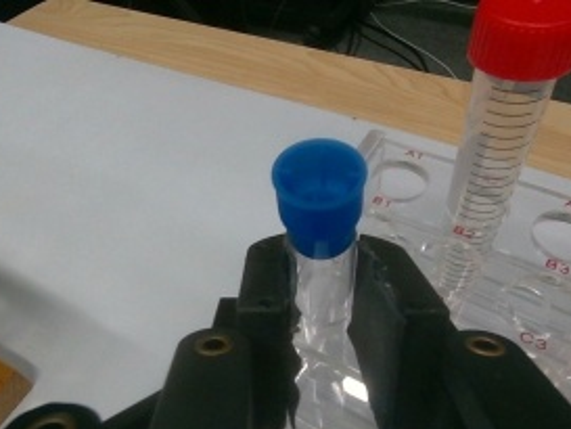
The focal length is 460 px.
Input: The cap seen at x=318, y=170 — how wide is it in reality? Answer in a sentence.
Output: The real width of the cap seen at x=318, y=170 is roughly 1.3 centimetres.
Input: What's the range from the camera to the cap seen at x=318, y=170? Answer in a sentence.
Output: The distance between the lens and the cap seen at x=318, y=170 is 7.2 centimetres.
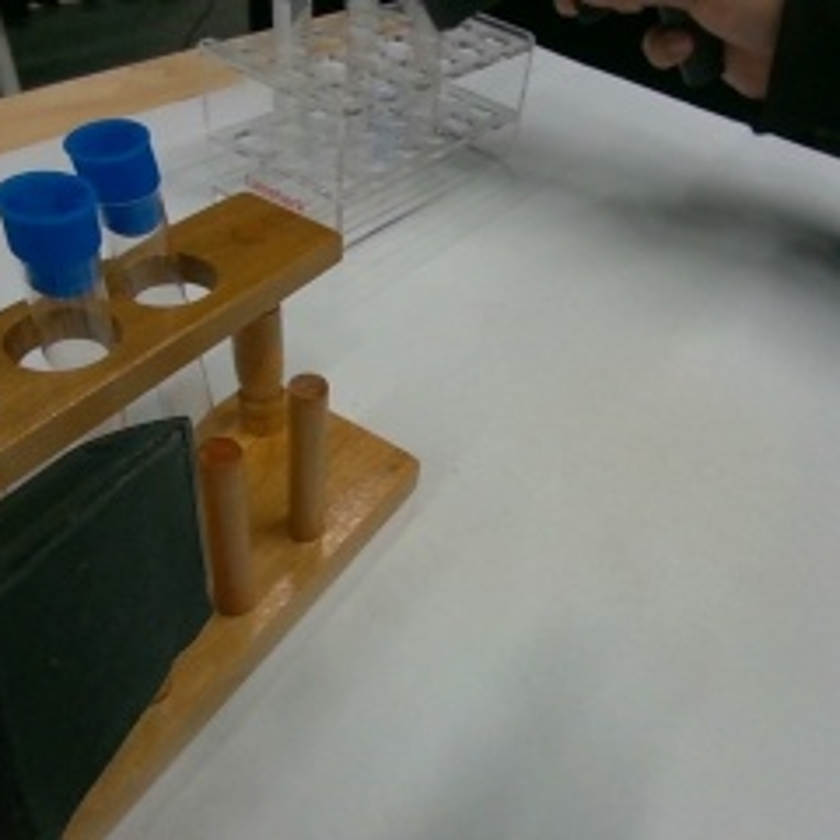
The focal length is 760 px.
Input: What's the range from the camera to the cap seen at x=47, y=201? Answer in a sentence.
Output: The distance between the lens and the cap seen at x=47, y=201 is 13.7 centimetres.
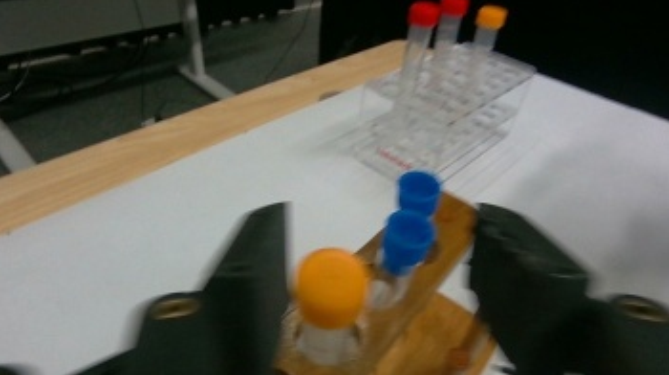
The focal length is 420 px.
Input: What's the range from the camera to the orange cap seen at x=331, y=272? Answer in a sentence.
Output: The distance between the lens and the orange cap seen at x=331, y=272 is 11.2 centimetres.
